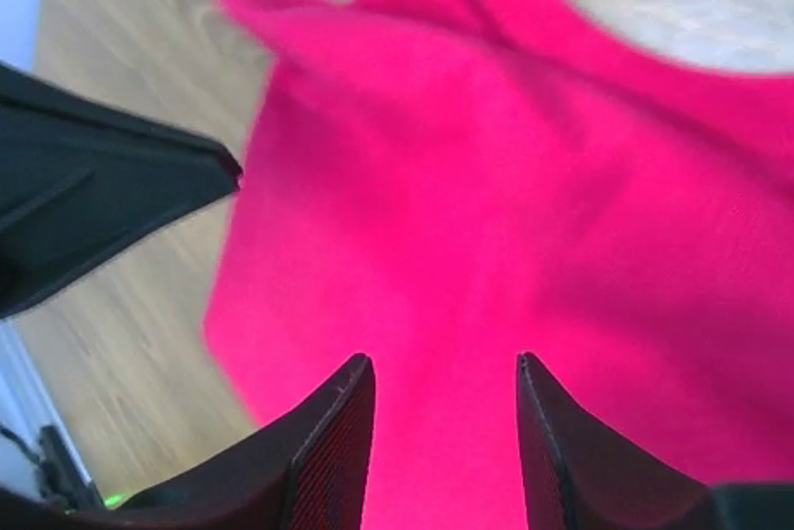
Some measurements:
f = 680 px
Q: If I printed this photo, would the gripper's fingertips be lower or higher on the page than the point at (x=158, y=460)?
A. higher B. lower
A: A. higher
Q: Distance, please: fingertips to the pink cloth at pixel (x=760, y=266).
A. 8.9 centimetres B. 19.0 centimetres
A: A. 8.9 centimetres
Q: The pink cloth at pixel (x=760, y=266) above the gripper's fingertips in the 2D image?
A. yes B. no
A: A. yes
